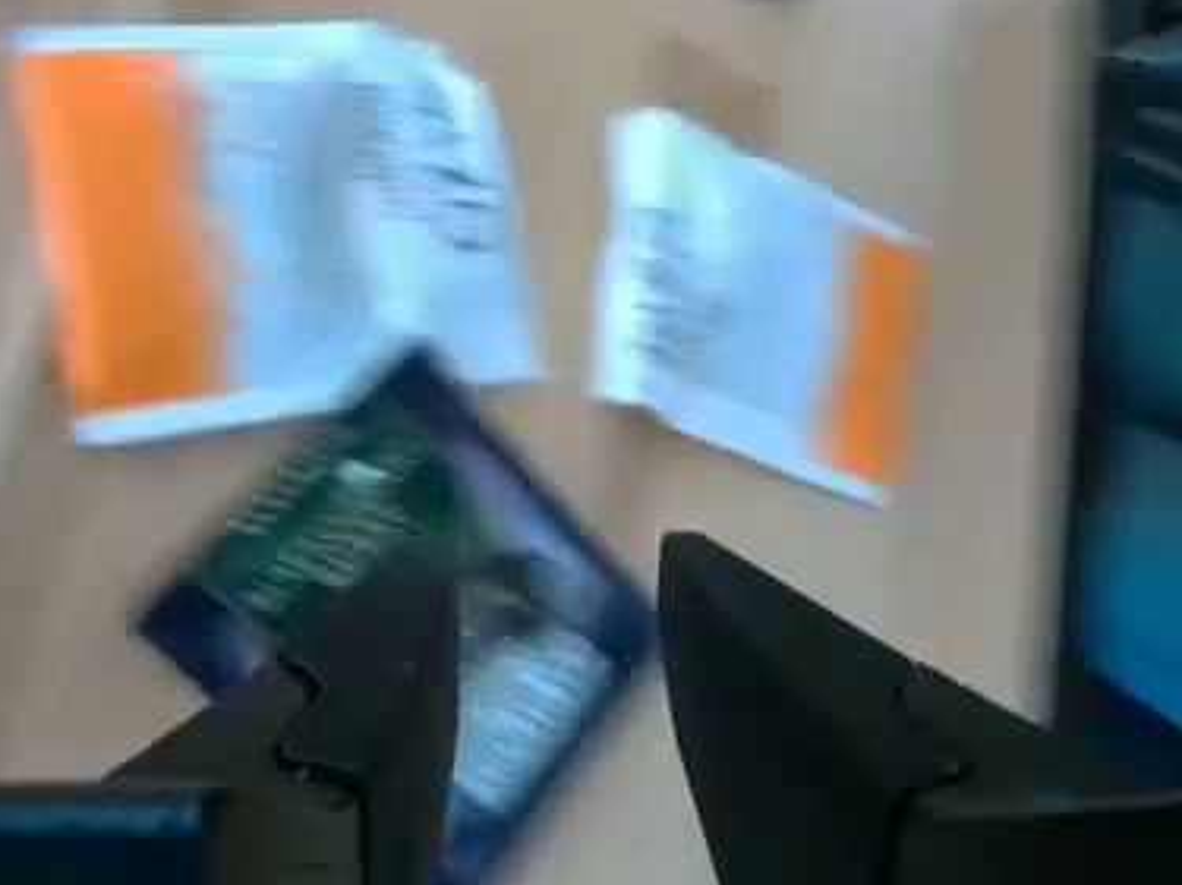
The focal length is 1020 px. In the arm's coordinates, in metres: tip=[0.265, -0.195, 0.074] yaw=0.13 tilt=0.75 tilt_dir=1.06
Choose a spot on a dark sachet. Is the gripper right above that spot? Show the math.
Dark sachet: at (398, 477)
Spot straight below the gripper: (349, 607)
Error right in the image ≈ 0.007 m
Error up in the image ≈ 0.021 m
Image right, in the arm's axes = (cos(yaw), sin(yaw)) = (cos(0.13), sin(0.13)) = (0.992, 0.130)
Image up, in the arm's axes = (-sin(yaw), cos(yaw)) = (-0.130, 0.992)
Move = error right × image right + error up × image up = 0.007 × (0.992, 0.130) + 0.021 × (-0.130, 0.992) = (0.004, 0.022) m
New position = tip + move = (0.265, -0.195) + (0.004, 0.022) = (0.269, -0.173) m
Distance to move = √(0.004² + 0.022²) = 0.022 m
Lined up (within 0.02 m)? 0.022 ≥ 0.02, so no
